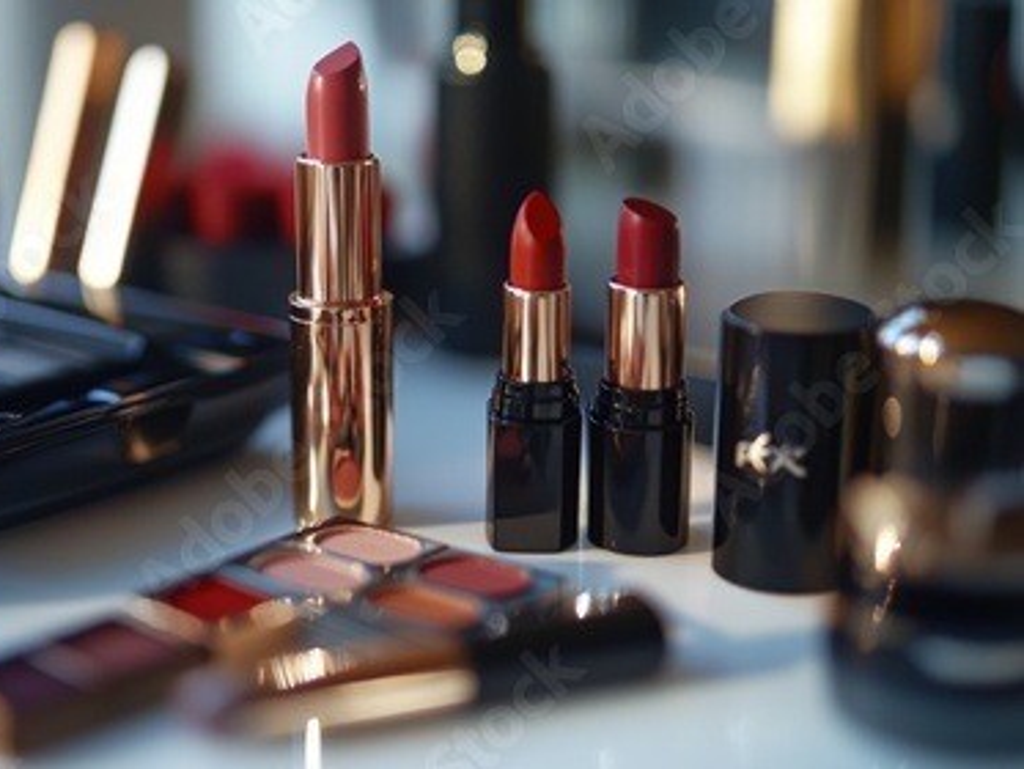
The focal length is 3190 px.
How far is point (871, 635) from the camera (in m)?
0.553
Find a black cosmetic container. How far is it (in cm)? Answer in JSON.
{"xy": [789, 435], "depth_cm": 59.6}
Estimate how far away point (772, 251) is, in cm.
73.1
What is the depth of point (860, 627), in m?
0.555
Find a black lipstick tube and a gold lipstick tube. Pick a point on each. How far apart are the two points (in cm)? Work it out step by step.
Black lipstick tube: pixel (533, 429), depth ≈ 62.0 cm
Gold lipstick tube: pixel (341, 347), depth ≈ 63.5 cm
Difference in the image plane ≈ 4.1 cm
Depth difference = 63.5 - 62.0 = 1.5 cm
Straight-line distance = √(difference in the image plane² + depth difference²) = √(4.1² + 1.5²) = 4.4 cm
